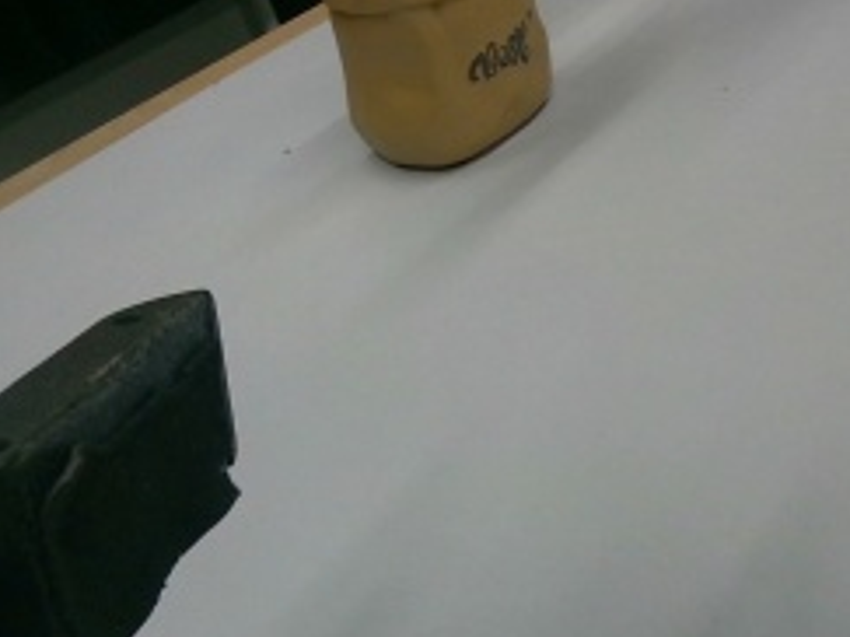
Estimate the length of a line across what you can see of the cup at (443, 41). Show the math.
Actual size: about 7.7 cm
Opposite edges: (343, 64), (541, 20)
Apparent size = sqrt((541 - 343)^2 + (64 - 20)^2) = 203 px
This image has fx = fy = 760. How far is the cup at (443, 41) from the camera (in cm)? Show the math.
Depth = focal length * actual size / apparent size = 760 * 7.7 / 203 = 28.8 cm
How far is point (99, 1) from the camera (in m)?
1.507
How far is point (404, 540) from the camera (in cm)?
17.2
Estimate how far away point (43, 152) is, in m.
1.498
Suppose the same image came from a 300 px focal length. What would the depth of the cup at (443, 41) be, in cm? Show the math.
Depth = focal length * actual size / apparent size = 300 * 7.7 / 203 = 11.4 cm
